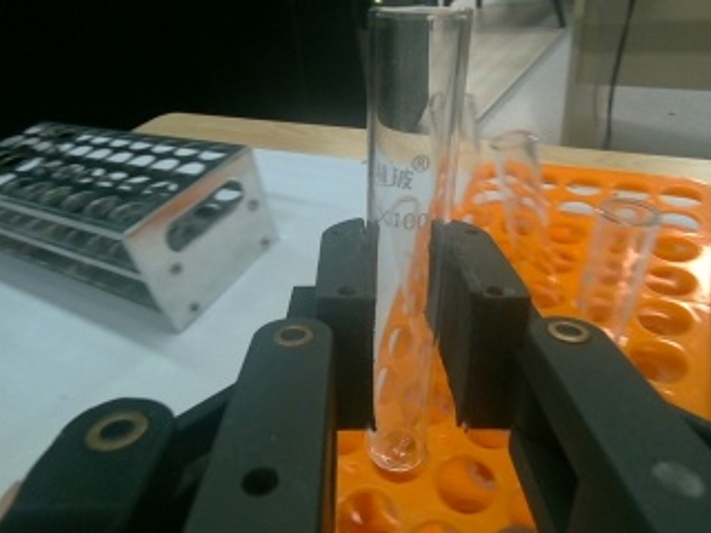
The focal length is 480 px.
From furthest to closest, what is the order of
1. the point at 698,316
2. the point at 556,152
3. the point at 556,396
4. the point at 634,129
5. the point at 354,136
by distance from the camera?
the point at 634,129 → the point at 354,136 → the point at 556,152 → the point at 698,316 → the point at 556,396

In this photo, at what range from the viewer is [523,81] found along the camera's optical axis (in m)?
2.408

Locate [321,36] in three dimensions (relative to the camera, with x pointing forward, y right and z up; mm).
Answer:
(1384, -98, 661)

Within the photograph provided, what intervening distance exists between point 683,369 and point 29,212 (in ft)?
1.131

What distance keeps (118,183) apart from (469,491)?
0.263 m

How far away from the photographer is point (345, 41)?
144.1 centimetres

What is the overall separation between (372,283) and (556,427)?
0.115 feet

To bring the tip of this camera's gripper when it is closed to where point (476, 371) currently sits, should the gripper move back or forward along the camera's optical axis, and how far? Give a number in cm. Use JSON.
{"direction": "back", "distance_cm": 3.2}

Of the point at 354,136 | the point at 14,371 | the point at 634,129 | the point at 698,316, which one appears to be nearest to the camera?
the point at 698,316

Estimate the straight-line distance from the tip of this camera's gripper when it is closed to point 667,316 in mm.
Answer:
128

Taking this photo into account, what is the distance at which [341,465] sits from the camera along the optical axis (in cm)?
15.6

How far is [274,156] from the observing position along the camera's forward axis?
18.38 inches

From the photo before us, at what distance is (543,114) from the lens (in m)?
2.070

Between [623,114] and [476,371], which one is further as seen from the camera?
[623,114]

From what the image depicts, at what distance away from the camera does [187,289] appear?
0.951 ft

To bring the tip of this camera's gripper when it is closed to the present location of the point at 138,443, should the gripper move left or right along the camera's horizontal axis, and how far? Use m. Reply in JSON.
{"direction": "left", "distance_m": 0.037}

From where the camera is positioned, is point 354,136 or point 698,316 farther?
point 354,136

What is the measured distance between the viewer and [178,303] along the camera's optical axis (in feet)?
0.940

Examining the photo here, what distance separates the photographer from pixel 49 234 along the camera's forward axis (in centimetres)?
31.6

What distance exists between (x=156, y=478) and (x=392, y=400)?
51mm

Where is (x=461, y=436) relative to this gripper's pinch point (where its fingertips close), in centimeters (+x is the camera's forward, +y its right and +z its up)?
(4.4, 2.3, -4.9)

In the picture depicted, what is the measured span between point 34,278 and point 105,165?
0.117 meters

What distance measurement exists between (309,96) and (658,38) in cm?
94.5

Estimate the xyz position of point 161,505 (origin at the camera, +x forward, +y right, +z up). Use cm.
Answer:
(5.5, -2.2, -2.7)

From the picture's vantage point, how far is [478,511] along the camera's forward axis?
0.138 meters

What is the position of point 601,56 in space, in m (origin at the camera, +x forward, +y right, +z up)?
(1.300, 0.674, 0.576)

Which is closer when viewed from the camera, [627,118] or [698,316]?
[698,316]
